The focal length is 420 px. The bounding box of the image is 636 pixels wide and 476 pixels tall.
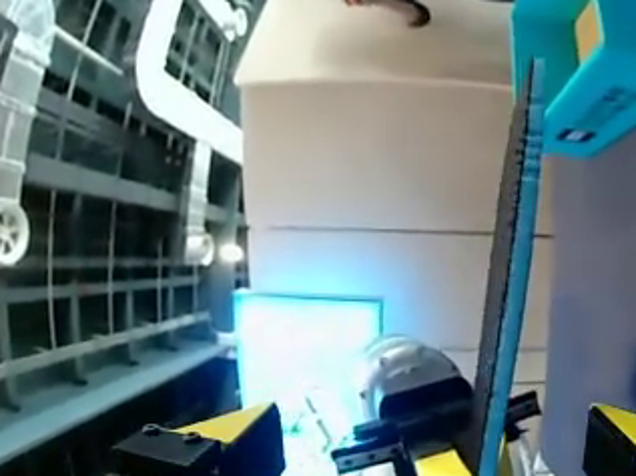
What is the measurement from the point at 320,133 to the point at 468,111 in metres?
0.642

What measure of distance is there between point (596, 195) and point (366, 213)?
135.2cm

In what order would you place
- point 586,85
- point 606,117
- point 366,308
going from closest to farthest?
1. point 586,85
2. point 606,117
3. point 366,308

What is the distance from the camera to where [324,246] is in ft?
6.549

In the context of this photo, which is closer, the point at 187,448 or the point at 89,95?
the point at 187,448

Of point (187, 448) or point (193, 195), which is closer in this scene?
point (187, 448)

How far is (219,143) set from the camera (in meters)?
6.244

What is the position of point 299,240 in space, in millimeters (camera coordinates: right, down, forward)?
(-87, 9, 2025)

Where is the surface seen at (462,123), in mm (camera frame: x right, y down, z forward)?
(589, -490, 1662)

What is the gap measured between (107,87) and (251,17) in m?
2.309

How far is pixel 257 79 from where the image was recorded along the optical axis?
1740mm

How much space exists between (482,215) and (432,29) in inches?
35.43

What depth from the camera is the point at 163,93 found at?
5062 millimetres

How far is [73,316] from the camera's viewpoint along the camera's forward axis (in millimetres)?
4928

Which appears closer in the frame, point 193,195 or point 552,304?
point 552,304

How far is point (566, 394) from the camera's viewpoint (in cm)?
67.8

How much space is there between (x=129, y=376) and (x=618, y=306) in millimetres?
6230

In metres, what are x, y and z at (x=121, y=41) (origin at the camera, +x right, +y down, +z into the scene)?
(-2.753, -2.509, 4.732)

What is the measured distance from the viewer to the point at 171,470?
7.1 cm

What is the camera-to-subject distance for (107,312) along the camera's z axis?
5.520m

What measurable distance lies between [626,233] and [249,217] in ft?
5.769

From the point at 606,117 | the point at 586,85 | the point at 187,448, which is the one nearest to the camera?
the point at 187,448

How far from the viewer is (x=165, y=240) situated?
6.432m
